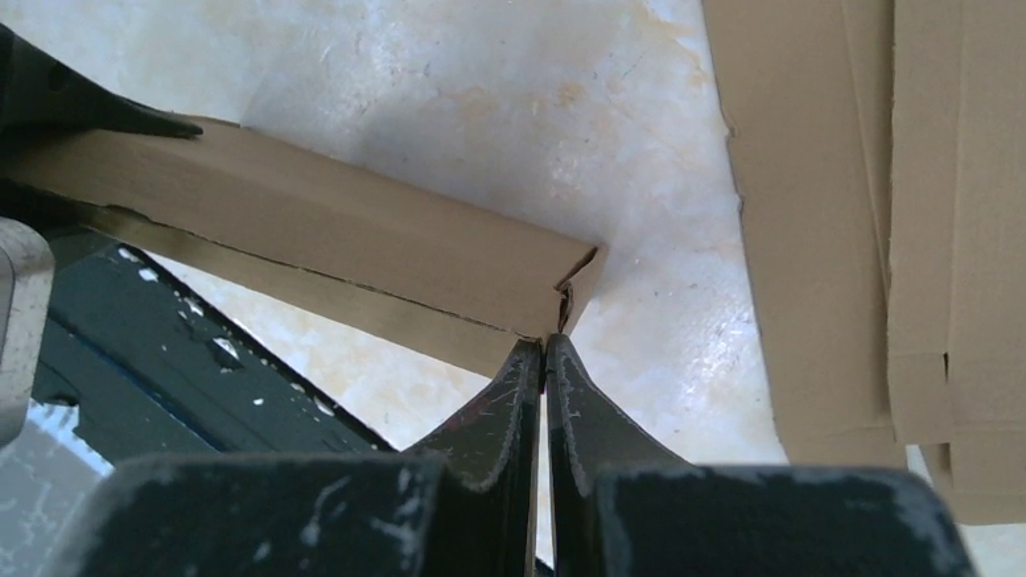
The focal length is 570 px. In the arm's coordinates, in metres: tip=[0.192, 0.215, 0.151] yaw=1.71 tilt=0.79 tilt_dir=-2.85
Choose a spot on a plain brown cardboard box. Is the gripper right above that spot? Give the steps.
Plain brown cardboard box: pixel (445, 276)
Where the gripper would land: (590, 280)
Gap right in the image ≈ -0.028 m
Gap up in the image ≈ 0.016 m
Image right, in the arm's axes = (cos(yaw), sin(yaw)) = (cos(1.71), sin(1.71)) = (-0.139, 0.990)
Image up, in the arm's axes = (-sin(yaw), cos(yaw)) = (-0.990, -0.139)
Move = gap right × image right + gap up × image up = -0.028 × (-0.139, 0.990) + 0.016 × (-0.990, -0.139) = (-0.012, -0.030) m
Target = tip + move = (0.192, 0.215) + (-0.012, -0.030) = (0.180, 0.185) m
Distance to move = √((-0.012)² + (-0.030)²) = 0.032 m
Lined up (within 0.02 m)? 0.032 ≥ 0.02, so no
